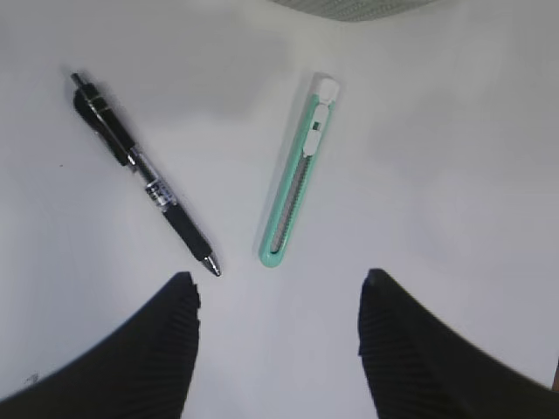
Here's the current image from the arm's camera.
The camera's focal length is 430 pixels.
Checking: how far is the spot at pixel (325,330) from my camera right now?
30.3cm
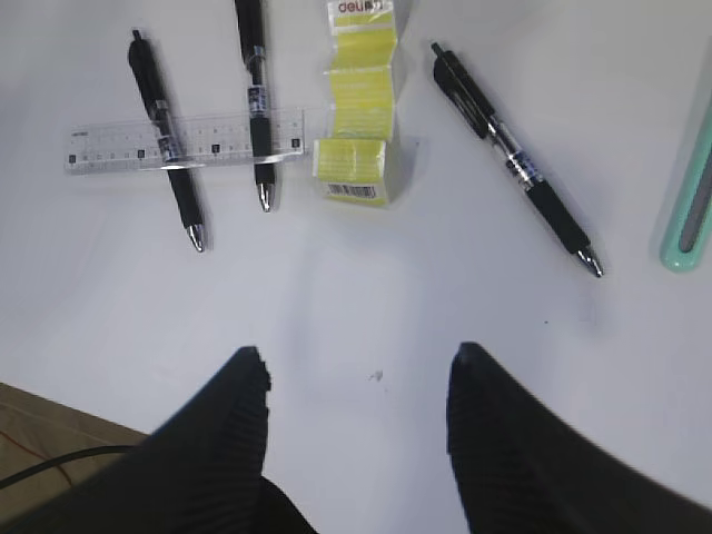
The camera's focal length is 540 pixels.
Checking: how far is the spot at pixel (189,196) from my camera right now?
32.8cm
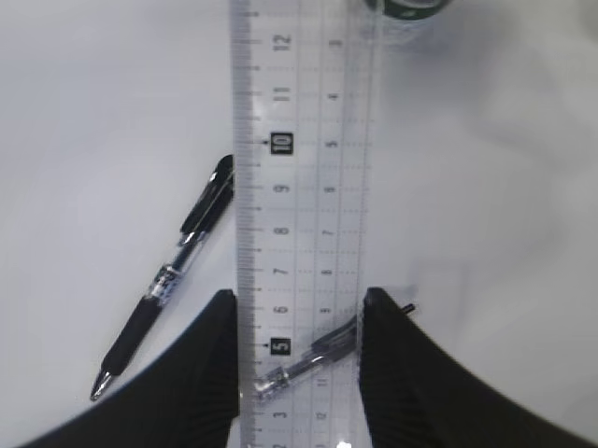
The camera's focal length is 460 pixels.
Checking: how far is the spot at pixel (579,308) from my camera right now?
26.2cm
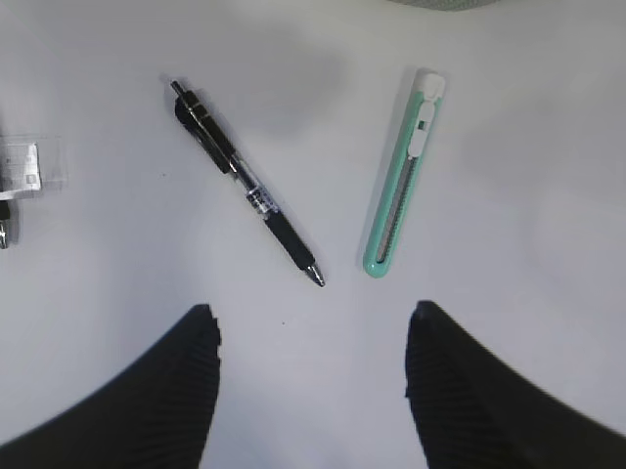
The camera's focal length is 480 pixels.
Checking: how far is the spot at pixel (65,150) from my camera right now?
27.2cm
